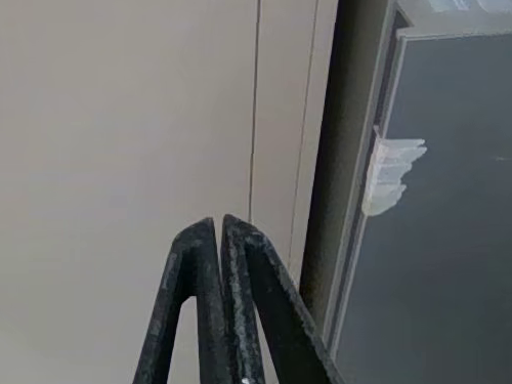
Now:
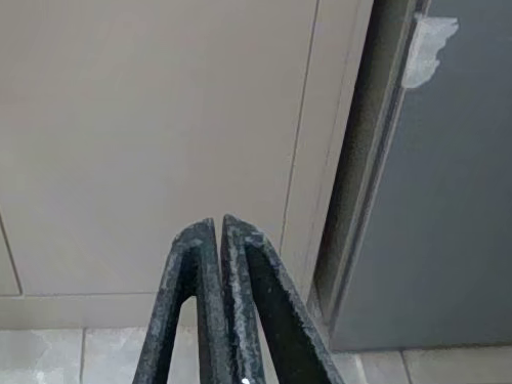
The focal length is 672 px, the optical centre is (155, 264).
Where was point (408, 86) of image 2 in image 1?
[370, 213]
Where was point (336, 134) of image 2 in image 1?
[296, 245]
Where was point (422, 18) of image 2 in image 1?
[381, 137]
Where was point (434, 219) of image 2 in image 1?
[417, 340]
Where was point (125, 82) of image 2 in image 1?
[34, 204]
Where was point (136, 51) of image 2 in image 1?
[42, 172]
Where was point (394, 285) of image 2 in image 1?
out of view
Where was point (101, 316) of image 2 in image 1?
out of view
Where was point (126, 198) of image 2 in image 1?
[58, 316]
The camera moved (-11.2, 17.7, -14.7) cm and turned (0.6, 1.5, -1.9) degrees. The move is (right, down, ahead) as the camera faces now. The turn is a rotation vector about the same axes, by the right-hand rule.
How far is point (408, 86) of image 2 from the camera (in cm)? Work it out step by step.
Same point in image 1: (370, 213)
Lens distortion: small
With the camera's turn undone = (370, 213) rotated by (-0.6, -1.5, 1.9) degrees = (352, 227)
Disparity in y = 227 - 86 = 141 px
Pixels from centre = 227 - 264 = -37 px
Depth = (focal length * move down - pixels from centre * move ahead) / disparity = (672 * 17.7 - (-37) * (-14.7)) / 141 = (11894.4 - 543.9) / 141 = 11350.5 / 141 = 80.5 cm
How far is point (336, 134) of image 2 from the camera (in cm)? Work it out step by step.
Same point in image 1: (296, 245)
Lens distortion: small
With the camera's turn undone = (296, 245) rotated by (-0.6, -1.5, 1.9) degrees = (278, 256)
Disparity in y = 256 - 134 = 122 px
Pixels from centre = 256 - 264 = -8 px
Depth = (focal length * move down - pixels from centre * move ahead) / disparity = (672 * 17.7 - (-8) * (-14.7)) / 122 = (11894.4 - 117.6) / 122 = 11776.8 / 122 = 96.5 cm
